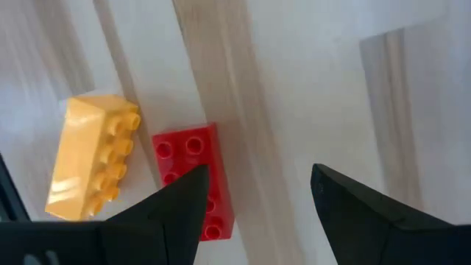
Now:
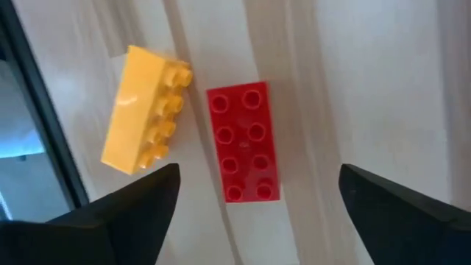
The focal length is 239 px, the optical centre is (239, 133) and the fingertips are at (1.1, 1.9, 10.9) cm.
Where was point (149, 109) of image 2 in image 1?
[92, 161]
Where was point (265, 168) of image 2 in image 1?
[211, 210]
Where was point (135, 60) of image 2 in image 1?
[74, 114]
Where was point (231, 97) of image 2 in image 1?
[175, 144]
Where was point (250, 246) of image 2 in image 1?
out of view
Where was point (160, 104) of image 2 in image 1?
[104, 153]
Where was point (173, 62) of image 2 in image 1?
[116, 110]
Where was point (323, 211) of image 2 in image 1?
[276, 241]
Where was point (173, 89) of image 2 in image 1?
[119, 135]
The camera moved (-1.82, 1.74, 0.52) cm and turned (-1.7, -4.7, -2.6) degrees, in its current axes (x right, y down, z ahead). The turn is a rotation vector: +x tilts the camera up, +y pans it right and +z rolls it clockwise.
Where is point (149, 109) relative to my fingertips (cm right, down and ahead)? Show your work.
In image 1: (92, 161)
Lens distortion: small
Corrected for the turn = (92, 161) rotated by (1.7, 4.7, 2.6) degrees = (117, 147)
Shift in y = 147 - 109 = 38 px
Pixels from centre = 147 - 133 = 14 px
Depth = (focal length * move down - pixels from centre * move ahead) / shift = (239 * 1.74 - 14 * 0.52) / 38 = (415.86 - 7.28) / 38 = 408.58 / 38 = 10.8 cm
Right of the camera = (x - centre x) * depth / focal length = (149 - 239) * 10.8 / 239 = -4.1 cm
Down from the camera = (y - centre y) * depth / focal length = (109 - 133) * 10.8 / 239 = -1.1 cm
From the fingertips = (right, down, depth) - fingertips = (-4.1, -1.1, 10.8) - (1.1, 1.9, 10.9) = (-5.2, -3.0, -0.1) cm
Between the fingers? no
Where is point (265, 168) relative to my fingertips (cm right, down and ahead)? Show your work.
In image 1: (211, 210)
Lens distortion: small
Corrected for the turn = (211, 210) rotated by (1.7, 4.7, 2.6) degrees = (228, 201)
Shift in x = 228 - 265 = -37 px
Pixels from centre = 228 - 239 = -11 px
Depth = (focal length * move right - pixels from centre * move ahead) / shift = (239 * (-1.82) - (-11) * 0.52) / (-37) = (-434.98 - (-5.72)) / (-37) = -429.26 / (-37) = 11.6 cm
Right of the camera = (x - centre x) * depth / focal length = (265 - 239) * 11.6 / 239 = 1.3 cm
Down from the camera = (y - centre y) * depth / focal length = (168 - 133) * 11.6 / 239 = 1.7 cm
From the fingertips = (right, down, depth) - fingertips = (1.3, 1.7, 11.6) - (1.1, 1.9, 10.9) = (0.2, -0.2, 0.7) cm
Between the fingers? maybe
